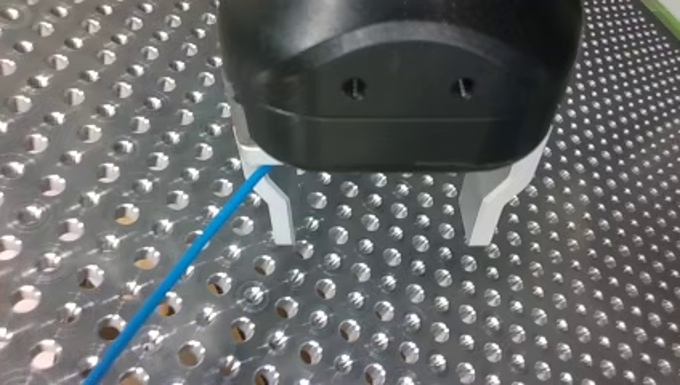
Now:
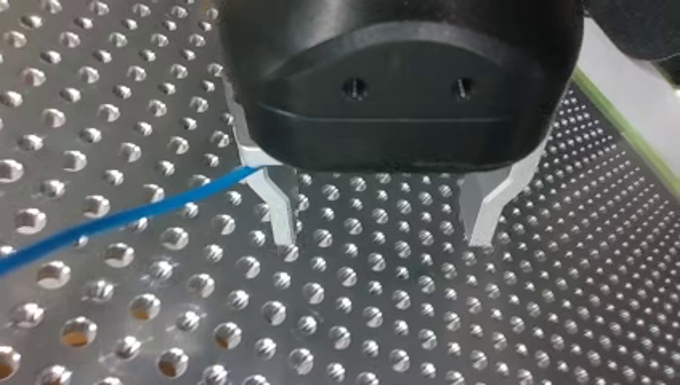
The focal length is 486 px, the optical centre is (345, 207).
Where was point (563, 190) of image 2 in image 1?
[656, 121]
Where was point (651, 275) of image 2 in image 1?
out of view
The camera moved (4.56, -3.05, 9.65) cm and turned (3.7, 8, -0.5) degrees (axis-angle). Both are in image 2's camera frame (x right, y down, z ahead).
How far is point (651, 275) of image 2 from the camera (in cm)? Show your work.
Match in image 1: out of view, so can't triangulate
Depth by eye ≈ 36.2 cm
